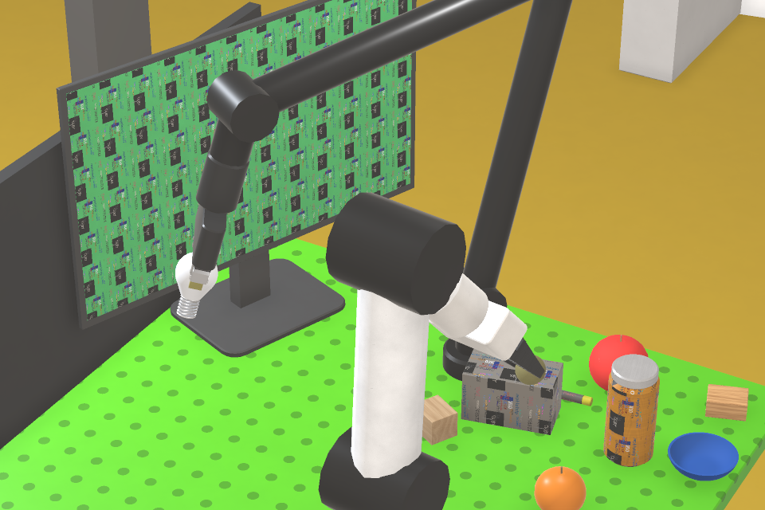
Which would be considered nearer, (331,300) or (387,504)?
(387,504)

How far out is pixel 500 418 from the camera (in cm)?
272.4

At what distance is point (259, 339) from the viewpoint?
2.888m

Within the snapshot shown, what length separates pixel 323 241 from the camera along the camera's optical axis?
15.045 ft

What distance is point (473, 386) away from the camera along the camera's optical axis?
2.709 meters

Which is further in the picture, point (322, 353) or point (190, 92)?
point (322, 353)

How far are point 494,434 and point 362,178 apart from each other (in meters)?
0.485

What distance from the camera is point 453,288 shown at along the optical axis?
2229mm

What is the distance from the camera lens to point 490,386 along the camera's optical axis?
2.700 meters

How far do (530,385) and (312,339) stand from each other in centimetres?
37.5

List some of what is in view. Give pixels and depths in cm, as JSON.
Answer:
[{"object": "box", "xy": [509, 395], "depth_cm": 270.0}, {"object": "bowl", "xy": [703, 456], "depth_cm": 267.1}]

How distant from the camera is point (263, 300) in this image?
297.3 cm

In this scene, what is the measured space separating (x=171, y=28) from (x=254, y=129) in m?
3.178

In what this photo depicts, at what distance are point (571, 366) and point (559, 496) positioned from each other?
13.76 inches

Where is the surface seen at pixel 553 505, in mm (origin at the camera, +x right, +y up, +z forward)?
(216, -316, 2539)

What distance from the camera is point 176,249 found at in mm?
2805

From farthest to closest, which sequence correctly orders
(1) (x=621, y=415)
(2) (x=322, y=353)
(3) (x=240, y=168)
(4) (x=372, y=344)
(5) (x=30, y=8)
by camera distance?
(5) (x=30, y=8), (2) (x=322, y=353), (1) (x=621, y=415), (3) (x=240, y=168), (4) (x=372, y=344)

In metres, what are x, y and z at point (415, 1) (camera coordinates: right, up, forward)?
(0.048, 0.367, 2.909)
